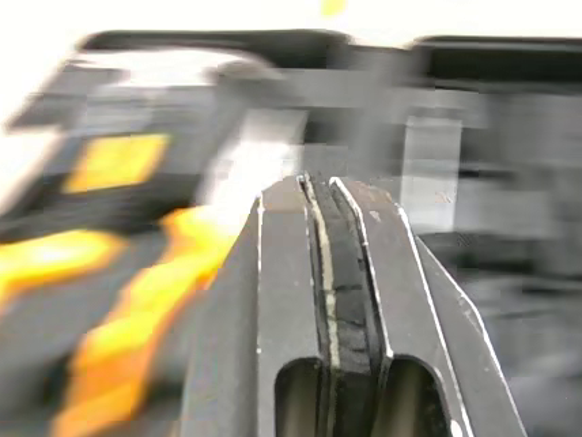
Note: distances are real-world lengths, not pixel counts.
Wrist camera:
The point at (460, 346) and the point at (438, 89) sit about 8.5 inches from each other.
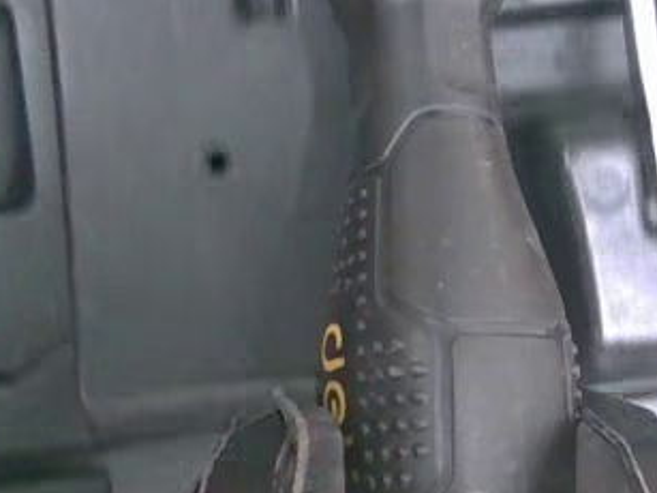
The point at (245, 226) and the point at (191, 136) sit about 0.5 inches from each other.
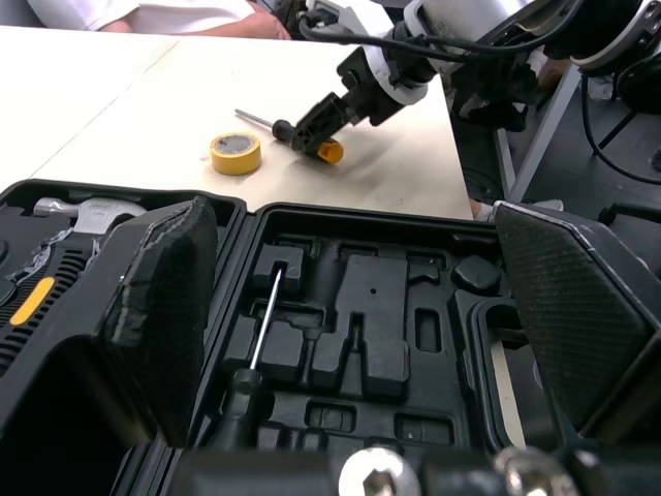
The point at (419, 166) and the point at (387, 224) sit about 5.3 inches from each other.
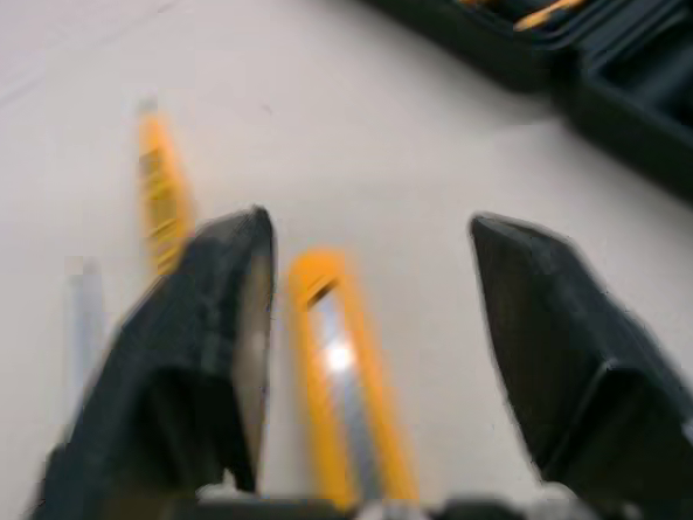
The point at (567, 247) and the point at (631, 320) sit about 0.6 inches from each other.
